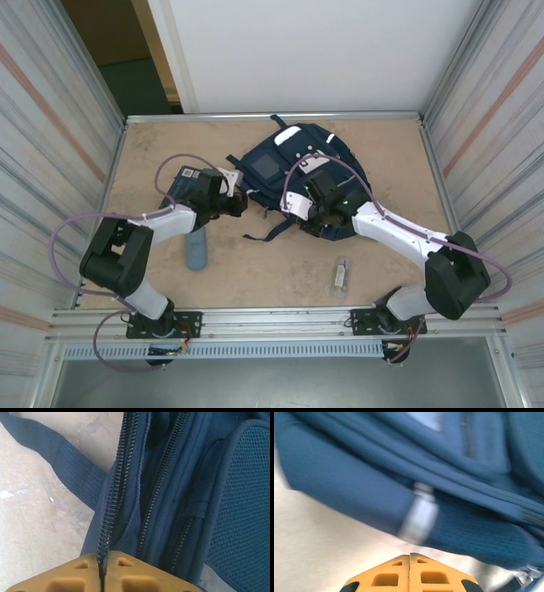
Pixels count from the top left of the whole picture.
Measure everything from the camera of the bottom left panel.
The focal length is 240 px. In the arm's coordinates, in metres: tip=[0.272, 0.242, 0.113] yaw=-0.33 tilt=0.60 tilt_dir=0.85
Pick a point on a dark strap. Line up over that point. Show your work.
Dark strap: pixel (52, 451)
Where the gripper would land: (73, 530)
Offset right in the picture ~ -0.018 m
Offset up in the picture ~ 0.059 m
Picture right, in the arm's axes = (cos(yaw), sin(yaw)) = (cos(-0.33), sin(-0.33)) = (0.946, -0.324)
Picture up, in the arm's axes = (-sin(yaw), cos(yaw)) = (0.324, 0.946)
Move = offset right * picture right + offset up * picture up = -0.018 * (0.946, -0.324) + 0.059 * (0.324, 0.946) = (0.002, 0.062) m
New position = tip + move = (0.272, 0.242) + (0.002, 0.062) = (0.274, 0.304) m
Distance to move = sqrt(0.002**2 + 0.062**2) = 0.062 m
Lined up already (within 0.02 m)? 0.062 >= 0.02, so no
